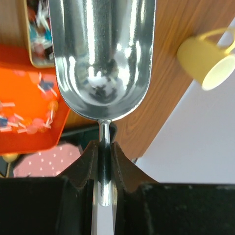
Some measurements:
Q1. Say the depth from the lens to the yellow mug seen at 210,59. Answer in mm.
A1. about 381 millimeters

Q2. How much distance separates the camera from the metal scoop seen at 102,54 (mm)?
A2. about 119 millimeters

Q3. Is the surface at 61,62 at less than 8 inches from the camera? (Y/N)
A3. Y

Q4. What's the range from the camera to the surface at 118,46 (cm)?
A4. about 12.0 centimeters

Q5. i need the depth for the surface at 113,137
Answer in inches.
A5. about 21.5 inches

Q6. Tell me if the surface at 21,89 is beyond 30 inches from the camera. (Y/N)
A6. N

